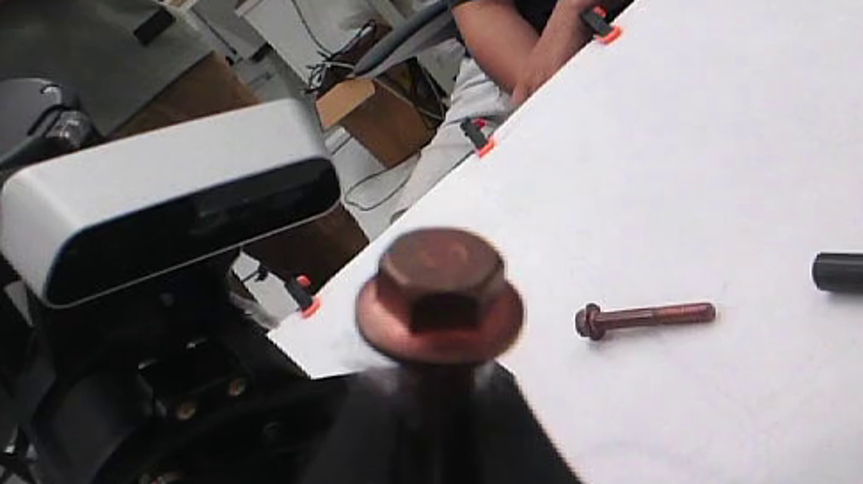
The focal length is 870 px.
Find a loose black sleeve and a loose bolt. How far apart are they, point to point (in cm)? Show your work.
Loose black sleeve: at (862, 272), depth ≈ 36.0 cm
Loose bolt: at (645, 320), depth ≈ 42.4 cm
Difference across the image ≈ 7.8 cm
Depth difference = 42.4 - 36.0 = 6.4 cm
Total distance = √(difference across the image² + depth difference²) = √(7.8² + 6.4²) = 10.1 cm
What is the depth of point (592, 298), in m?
0.468
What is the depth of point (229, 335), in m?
0.179
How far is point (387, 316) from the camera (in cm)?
9.3
